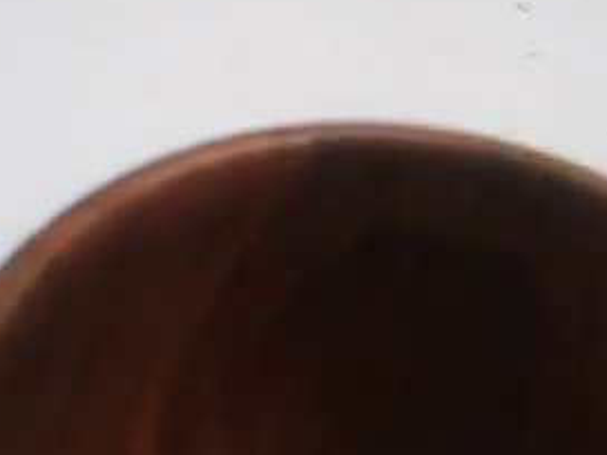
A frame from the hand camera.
Query: Judge whether the spot at (431, 351) lies more than 53 mm away from the camera. Answer yes or no.
Result: Yes.
Query: Let me check the distance from the spot at (398, 192) to the cup near (402, 427). Answer in a sentence.
Result: I get 30 mm.
Query: Between the spot at (380, 299) and the spot at (349, 449), how far is it? Answer in a sentence.
Result: It comes to 20 mm.
